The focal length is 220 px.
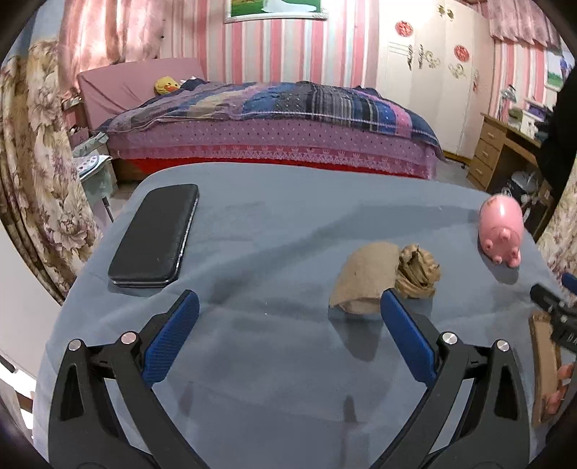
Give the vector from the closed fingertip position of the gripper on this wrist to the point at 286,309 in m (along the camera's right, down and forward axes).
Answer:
(-0.001, 0.028, 0.036)

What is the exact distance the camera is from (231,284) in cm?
17.9

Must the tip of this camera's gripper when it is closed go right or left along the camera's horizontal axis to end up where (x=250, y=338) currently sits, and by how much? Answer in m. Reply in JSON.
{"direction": "left", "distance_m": 0.027}

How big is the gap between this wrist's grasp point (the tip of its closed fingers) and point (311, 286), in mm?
58

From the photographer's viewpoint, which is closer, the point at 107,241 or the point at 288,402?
the point at 288,402

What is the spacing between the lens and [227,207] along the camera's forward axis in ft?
0.85

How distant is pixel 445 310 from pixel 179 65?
3056 millimetres

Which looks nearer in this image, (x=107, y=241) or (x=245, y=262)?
(x=245, y=262)

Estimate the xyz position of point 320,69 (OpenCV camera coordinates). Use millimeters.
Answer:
(412, -2045, 2294)

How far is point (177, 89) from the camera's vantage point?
1759mm

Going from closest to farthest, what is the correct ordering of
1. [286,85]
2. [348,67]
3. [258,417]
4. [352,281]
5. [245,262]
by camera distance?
[258,417] < [352,281] < [245,262] < [286,85] < [348,67]

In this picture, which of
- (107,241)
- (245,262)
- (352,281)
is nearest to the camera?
(352,281)

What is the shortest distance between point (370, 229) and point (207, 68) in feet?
10.95

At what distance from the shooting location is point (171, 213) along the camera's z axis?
0.23 m

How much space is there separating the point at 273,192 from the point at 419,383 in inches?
10.36

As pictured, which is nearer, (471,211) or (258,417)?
(258,417)

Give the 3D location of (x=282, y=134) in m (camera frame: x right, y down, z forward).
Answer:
(-0.027, -0.462, 1.015)

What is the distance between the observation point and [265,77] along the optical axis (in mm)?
2432

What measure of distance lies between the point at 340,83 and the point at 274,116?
2.09 m

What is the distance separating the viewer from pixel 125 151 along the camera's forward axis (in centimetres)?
112.9

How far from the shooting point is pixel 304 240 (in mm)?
213

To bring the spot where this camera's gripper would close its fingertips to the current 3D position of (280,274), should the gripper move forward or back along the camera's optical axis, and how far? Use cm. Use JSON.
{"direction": "forward", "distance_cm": 6.0}

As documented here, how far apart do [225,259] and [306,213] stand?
10.4 centimetres

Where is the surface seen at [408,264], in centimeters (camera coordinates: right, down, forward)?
(9.9, 2.9, 16.3)

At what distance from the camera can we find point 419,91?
5.769ft

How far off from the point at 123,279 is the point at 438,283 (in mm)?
306

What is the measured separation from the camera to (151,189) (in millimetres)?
293
